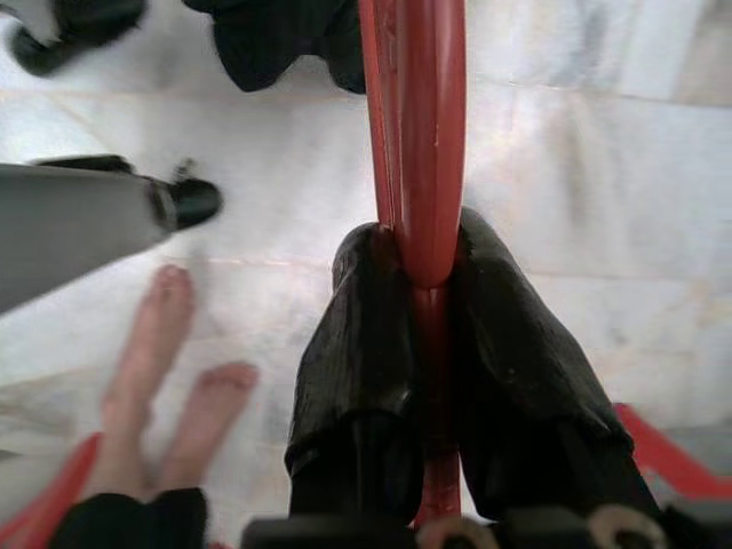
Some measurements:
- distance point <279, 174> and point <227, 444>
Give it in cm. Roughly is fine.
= 46
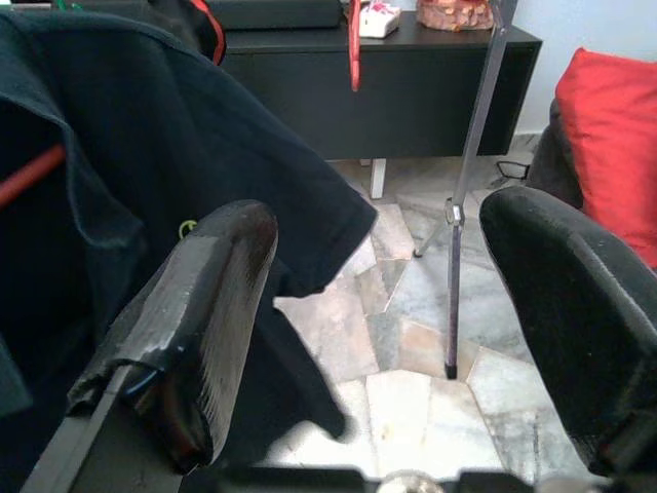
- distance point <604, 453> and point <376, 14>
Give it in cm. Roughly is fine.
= 117
